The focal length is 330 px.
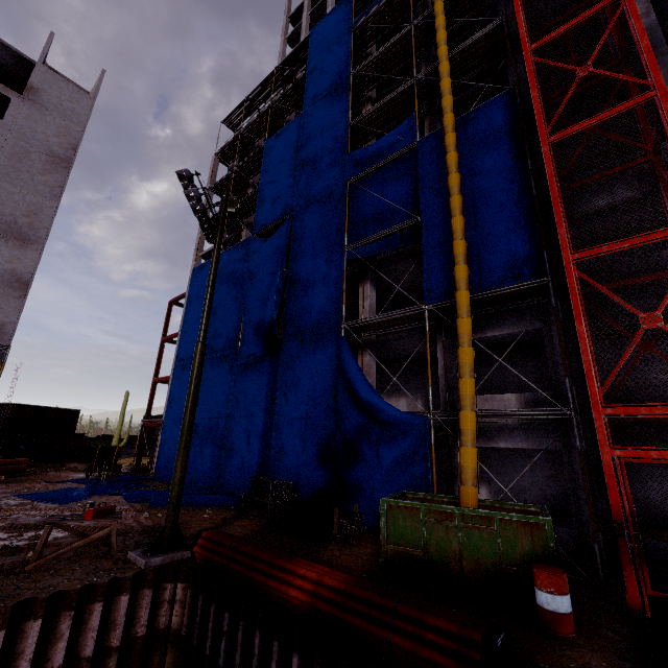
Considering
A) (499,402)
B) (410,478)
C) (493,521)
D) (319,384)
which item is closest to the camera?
(493,521)

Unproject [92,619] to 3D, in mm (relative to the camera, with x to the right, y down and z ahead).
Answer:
(-4906, 5796, 6781)

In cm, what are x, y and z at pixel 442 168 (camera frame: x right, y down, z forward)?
(445, -682, 1377)

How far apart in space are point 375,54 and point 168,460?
27633 mm

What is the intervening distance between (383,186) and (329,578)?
15.7m

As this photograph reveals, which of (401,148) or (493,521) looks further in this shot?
(401,148)

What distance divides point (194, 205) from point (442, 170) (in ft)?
32.0

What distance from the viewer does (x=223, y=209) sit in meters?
11.9

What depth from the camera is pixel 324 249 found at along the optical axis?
17.2m

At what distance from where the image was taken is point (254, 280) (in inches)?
800

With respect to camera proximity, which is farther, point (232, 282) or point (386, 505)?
point (232, 282)

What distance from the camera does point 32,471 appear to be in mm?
24031

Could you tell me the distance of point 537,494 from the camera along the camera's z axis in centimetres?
1371

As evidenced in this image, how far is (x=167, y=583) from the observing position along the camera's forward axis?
26.1 feet

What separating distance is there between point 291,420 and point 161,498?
676 centimetres

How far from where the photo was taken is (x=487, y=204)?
39.5 ft

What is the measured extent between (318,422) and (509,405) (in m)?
7.47

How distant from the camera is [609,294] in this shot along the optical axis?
8.19 meters

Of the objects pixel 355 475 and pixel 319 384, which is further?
pixel 319 384

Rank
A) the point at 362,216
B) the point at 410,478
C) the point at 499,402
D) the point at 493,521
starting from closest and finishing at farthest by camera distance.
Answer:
1. the point at 493,521
2. the point at 410,478
3. the point at 499,402
4. the point at 362,216

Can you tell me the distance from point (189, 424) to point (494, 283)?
10.6m

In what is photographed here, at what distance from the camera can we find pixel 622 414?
7438mm

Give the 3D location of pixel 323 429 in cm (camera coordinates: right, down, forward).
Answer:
(-47, 407, 1422)
